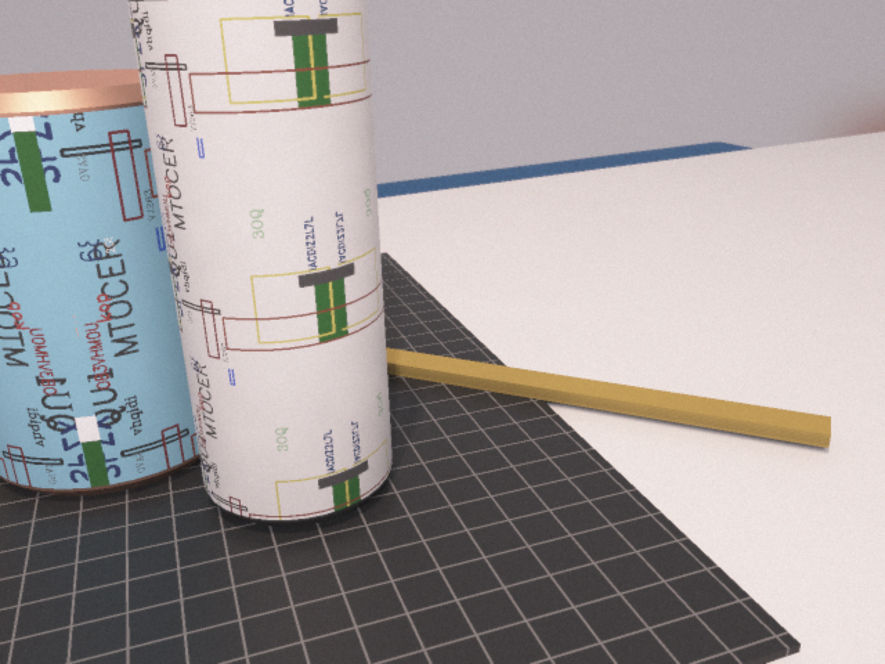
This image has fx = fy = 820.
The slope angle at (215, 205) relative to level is 90°.
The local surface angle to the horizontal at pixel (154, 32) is 90°.
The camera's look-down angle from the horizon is 22°.
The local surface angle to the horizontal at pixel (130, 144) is 90°.
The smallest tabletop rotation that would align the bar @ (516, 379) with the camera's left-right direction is 24°.
